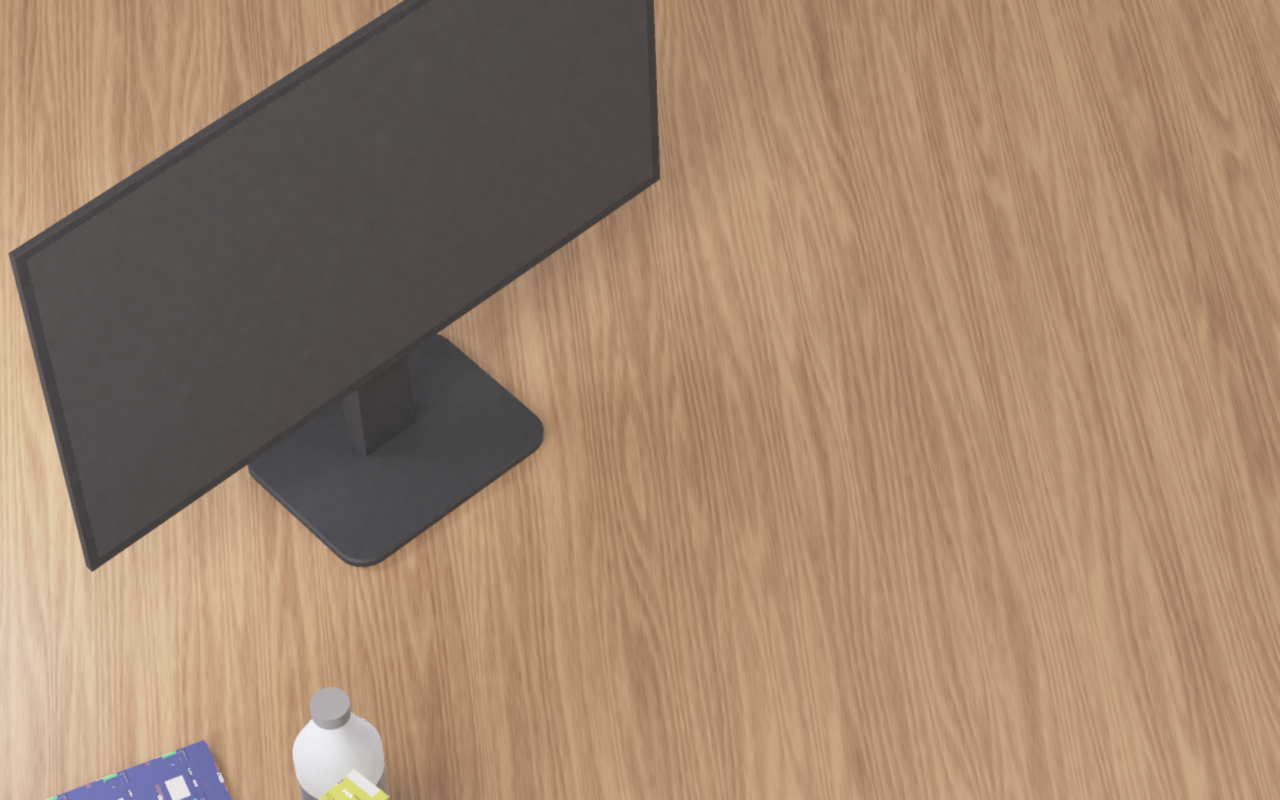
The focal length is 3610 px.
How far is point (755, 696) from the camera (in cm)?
294.8
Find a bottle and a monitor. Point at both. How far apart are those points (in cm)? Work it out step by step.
Bottle: at (336, 746), depth ≈ 271.8 cm
Monitor: at (336, 272), depth ≈ 289.4 cm
Offset in the image plane ≈ 36.4 cm
Depth offset = 289.4 − 271.8 = 17.6 cm
Distance = √(offset in the image plane² + depth offset²) = √(36.4² + 17.6²) = 40.4 cm
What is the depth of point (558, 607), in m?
3.010
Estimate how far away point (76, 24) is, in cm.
345.9
